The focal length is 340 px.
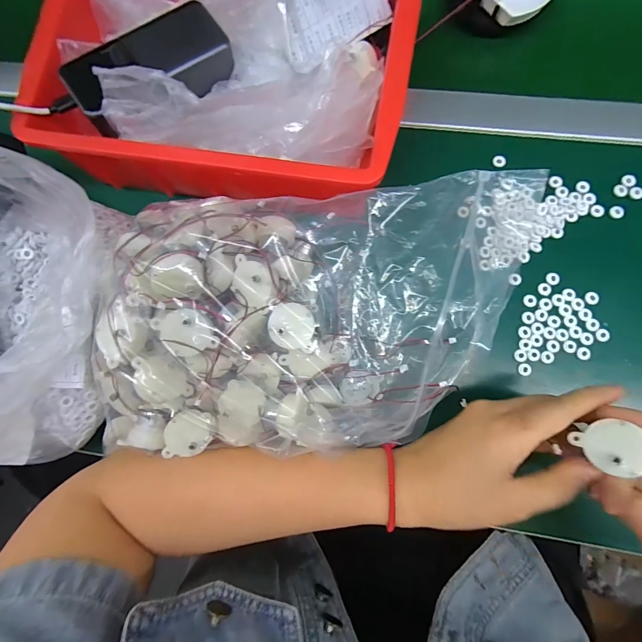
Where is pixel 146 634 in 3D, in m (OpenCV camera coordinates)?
(-0.096, 0.172, 0.189)

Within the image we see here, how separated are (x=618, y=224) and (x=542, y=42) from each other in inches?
30.60

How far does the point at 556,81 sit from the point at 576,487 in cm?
100.5

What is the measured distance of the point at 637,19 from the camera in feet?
2.253

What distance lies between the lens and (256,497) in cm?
25.6

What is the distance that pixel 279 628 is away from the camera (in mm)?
218

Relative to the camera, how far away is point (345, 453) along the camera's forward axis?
0.254 m

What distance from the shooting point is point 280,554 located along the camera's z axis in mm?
316

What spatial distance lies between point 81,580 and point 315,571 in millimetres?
180

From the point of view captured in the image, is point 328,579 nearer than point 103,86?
No

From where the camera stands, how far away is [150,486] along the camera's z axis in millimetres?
244

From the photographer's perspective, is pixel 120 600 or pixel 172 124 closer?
pixel 120 600

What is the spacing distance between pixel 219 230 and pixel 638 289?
35.7 cm

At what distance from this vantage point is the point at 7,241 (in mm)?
288

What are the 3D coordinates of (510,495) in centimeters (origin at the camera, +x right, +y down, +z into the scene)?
(12.0, 11.1, 21.8)

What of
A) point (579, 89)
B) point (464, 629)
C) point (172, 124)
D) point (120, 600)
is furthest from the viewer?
point (579, 89)

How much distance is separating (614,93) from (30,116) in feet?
3.532

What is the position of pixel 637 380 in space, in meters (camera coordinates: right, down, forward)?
(0.265, 0.050, 0.287)

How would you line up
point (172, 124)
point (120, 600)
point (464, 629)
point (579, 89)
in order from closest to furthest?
point (120, 600), point (172, 124), point (464, 629), point (579, 89)

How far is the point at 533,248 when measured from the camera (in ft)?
0.995

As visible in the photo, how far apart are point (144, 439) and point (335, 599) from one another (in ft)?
0.644

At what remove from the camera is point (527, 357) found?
0.964 ft

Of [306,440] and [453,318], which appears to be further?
[306,440]
